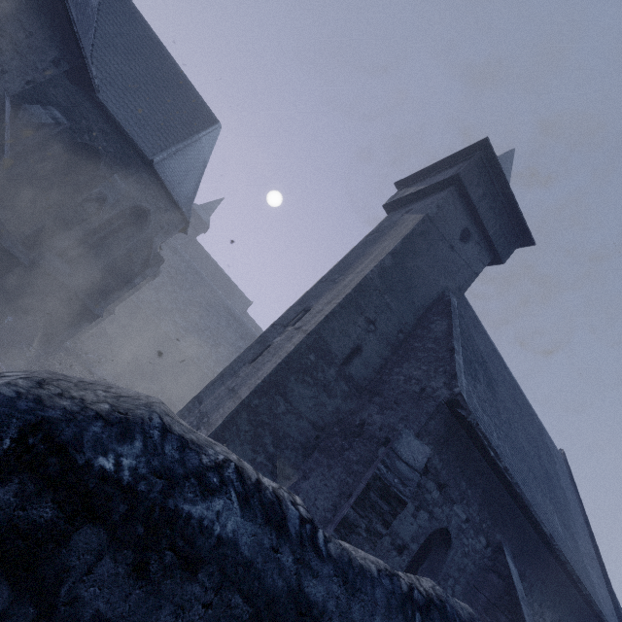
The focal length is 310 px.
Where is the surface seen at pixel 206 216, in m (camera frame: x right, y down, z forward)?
(-14.51, -13.16, 43.19)

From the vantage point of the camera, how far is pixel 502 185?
431 inches

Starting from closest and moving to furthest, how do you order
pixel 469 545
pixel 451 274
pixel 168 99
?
pixel 469 545 → pixel 451 274 → pixel 168 99

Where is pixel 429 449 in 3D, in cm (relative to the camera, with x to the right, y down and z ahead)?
(243, 285, 639)

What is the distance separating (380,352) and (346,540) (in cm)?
511

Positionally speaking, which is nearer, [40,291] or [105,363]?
[40,291]

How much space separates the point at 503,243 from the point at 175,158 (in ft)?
43.6

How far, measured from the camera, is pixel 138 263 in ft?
41.9

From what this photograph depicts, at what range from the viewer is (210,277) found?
43125 mm

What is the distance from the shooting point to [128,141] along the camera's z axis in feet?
37.1

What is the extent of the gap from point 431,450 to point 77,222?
478 inches

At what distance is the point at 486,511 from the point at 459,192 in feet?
30.9

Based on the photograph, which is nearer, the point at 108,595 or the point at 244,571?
the point at 108,595

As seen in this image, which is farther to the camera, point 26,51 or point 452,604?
point 26,51

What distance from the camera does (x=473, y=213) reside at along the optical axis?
35.4 ft

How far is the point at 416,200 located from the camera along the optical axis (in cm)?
1215

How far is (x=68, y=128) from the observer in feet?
35.2

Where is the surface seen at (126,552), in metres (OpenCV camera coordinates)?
(-0.67, 0.89, 1.14)

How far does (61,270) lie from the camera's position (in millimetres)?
11500

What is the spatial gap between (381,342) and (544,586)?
8.10 m

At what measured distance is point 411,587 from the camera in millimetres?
1847

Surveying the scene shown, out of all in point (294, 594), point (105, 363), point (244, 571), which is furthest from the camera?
point (105, 363)

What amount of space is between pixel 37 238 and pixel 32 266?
1.67 meters
